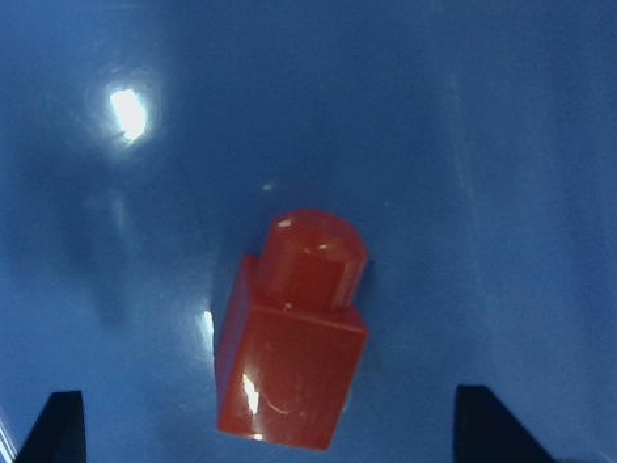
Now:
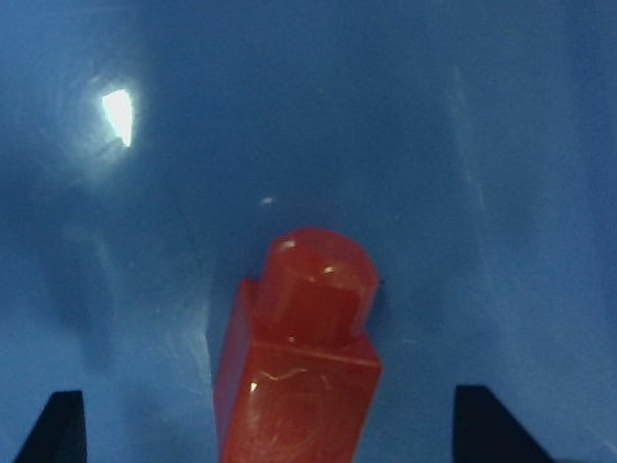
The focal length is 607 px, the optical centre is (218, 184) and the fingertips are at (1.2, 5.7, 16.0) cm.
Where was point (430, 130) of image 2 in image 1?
[421, 126]
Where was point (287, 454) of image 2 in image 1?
[279, 410]
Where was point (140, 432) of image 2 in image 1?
[147, 394]
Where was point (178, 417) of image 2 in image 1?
[182, 383]
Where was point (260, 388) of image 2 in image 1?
[258, 348]
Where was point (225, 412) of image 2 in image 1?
[225, 370]
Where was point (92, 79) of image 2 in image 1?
[117, 67]
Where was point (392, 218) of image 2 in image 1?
[383, 205]
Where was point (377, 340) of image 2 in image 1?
[365, 312]
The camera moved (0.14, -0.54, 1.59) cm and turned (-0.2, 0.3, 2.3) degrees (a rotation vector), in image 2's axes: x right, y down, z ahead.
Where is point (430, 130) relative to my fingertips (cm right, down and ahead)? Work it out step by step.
In image 1: (421, 126)
Lens distortion: small
With the camera's turn undone = (421, 126) rotated by (0.2, -0.3, -2.3) degrees = (415, 116)
Parallax in x = 415 − 430 = -15 px
Pixels from centre = 415 − 218 = 197 px
Depth = (focal length × move right − pixels from centre × move ahead) / parallax = (607 × 0.14 − 197 × 1.59) / (-15) = (84.98 − 313.23) / (-15) = -228.25 / (-15) = 15.2 cm
Right of the camera = (x − centre x) × depth / focal length = (430 − 218) × 15.2 / 607 = 5.3 cm
Down from the camera = (y − centre y) × depth / focal length = (130 − 184) × 15.2 / 607 = -1.4 cm
Offset = (right, down, depth) − fingertips = (5.3, -1.4, 15.2) − (1.2, 5.7, 16.0) = (4.1, -7.1, -0.8) cm
Between the fingers? no
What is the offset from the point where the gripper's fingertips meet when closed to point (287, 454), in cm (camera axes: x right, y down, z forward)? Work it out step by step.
In image 1: (279, 410)
Lens distortion: small
With the camera's turn undone = (279, 410) rotated by (0.2, -0.3, -2.3) degrees = (285, 405)
Parallax in y = 405 − 454 = -49 px
Pixels from centre = 405 − 184 = 221 px
Depth = (focal length × move down − pixels from centre × move ahead) / parallax = (607 × (-0.54) − 221 × 1.59) / (-49) = (-327.78 − 351.39) / (-49) = -679.17 / (-49) = 13.9 cm
Right of the camera = (x − centre x) × depth / focal length = (287 − 218) × 13.9 / 607 = 1.6 cm
Down from the camera = (y − centre y) × depth / focal length = (454 − 184) × 13.9 / 607 = 6.2 cm
Offset = (right, down, depth) − fingertips = (1.6, 6.2, 13.9) − (1.2, 5.7, 16.0) = (0.4, 0.5, -2.1) cm
Between the fingers? yes
